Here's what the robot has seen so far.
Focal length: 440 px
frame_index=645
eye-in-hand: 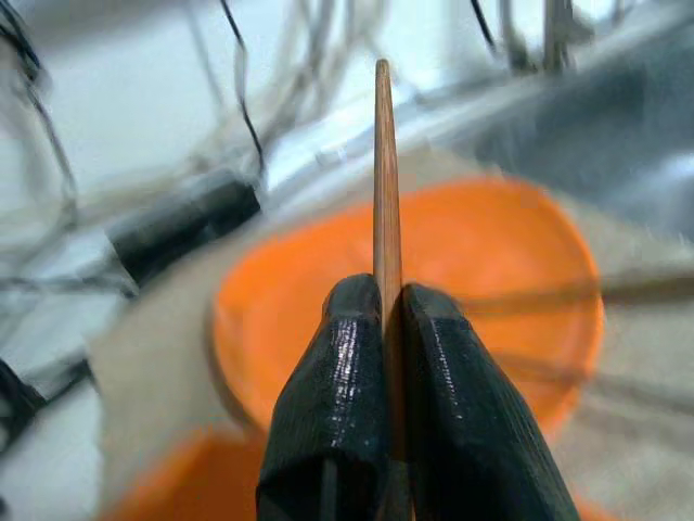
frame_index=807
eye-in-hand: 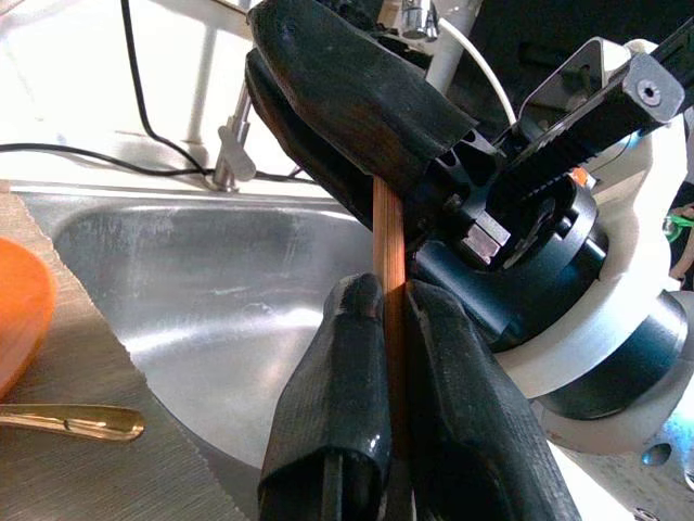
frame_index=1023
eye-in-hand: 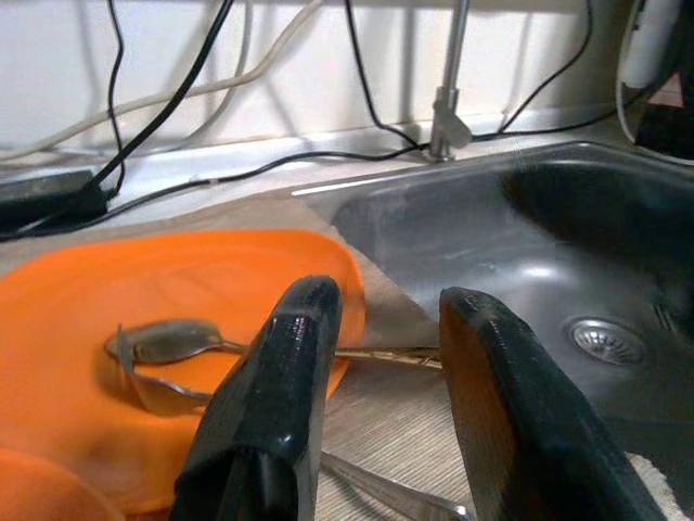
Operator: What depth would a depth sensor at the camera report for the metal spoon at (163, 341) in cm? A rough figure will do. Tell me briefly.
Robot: 24 cm.
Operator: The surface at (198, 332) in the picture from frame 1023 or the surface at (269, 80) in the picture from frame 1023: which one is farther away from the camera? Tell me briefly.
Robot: Farther: the surface at (269, 80) in the picture from frame 1023
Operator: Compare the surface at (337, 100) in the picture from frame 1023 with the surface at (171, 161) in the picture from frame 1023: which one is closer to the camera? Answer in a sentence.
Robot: I'd say the surface at (171, 161) in the picture from frame 1023.
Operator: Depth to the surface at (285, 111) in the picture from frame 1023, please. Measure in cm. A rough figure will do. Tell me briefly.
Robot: About 52 cm.
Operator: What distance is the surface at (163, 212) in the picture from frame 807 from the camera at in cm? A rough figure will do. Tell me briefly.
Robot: 45 cm or so.
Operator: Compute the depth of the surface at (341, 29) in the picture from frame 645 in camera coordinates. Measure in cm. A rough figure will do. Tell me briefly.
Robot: 45 cm, roughly.
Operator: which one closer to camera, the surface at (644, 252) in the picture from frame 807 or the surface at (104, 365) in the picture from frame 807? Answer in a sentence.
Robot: It looks like the surface at (644, 252) in the picture from frame 807 is nearer.
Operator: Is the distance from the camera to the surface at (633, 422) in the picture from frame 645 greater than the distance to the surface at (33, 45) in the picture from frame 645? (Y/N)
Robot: N.
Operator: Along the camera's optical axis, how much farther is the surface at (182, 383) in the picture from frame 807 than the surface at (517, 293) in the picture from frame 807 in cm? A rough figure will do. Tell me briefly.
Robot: by 38 cm
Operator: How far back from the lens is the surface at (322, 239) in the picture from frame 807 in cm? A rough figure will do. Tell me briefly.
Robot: 64 cm or so.
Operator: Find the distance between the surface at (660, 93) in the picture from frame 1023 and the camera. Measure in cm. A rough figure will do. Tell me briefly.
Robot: Maybe 61 cm.
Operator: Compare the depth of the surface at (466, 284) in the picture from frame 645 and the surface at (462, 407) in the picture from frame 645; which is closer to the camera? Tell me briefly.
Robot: The surface at (462, 407) in the picture from frame 645.
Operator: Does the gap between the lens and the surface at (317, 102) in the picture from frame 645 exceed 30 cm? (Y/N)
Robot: Y.
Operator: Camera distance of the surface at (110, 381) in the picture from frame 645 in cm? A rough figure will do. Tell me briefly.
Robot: Looks like 28 cm.
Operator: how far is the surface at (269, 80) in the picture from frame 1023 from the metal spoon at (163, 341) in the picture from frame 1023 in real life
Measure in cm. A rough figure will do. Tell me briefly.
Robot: 35 cm or so.
